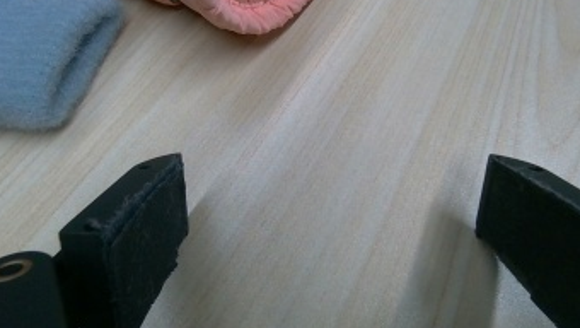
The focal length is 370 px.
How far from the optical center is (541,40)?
13.5cm

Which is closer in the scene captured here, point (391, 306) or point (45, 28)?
point (391, 306)

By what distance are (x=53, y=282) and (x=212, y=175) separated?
0.193ft

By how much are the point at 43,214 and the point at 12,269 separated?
5.2 cm

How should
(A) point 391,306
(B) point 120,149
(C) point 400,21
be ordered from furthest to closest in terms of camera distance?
(C) point 400,21
(B) point 120,149
(A) point 391,306

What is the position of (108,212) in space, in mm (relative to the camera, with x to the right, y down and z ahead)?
(-32, 8, 65)

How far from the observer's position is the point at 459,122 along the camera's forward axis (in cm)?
12.0

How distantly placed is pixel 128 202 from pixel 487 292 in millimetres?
91

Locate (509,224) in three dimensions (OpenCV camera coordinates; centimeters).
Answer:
(4.8, 1.3, 8.0)

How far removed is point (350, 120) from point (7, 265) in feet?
0.31

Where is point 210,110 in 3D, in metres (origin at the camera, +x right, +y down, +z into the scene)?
(-0.026, -0.018, 0.123)

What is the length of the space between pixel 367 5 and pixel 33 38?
11.7cm

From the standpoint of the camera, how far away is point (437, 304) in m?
0.10

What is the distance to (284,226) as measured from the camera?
4.16 inches

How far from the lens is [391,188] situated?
11.0 cm

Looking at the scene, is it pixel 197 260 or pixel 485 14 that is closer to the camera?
pixel 197 260

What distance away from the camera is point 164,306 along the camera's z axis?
0.10 metres

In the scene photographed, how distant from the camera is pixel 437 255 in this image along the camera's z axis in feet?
0.33

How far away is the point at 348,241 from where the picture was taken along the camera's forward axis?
0.340 ft

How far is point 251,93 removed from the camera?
0.13 m

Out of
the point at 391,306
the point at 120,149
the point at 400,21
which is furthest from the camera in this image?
the point at 400,21

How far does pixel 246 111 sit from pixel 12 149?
2.90 inches

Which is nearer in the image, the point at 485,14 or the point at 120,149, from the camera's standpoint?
the point at 120,149
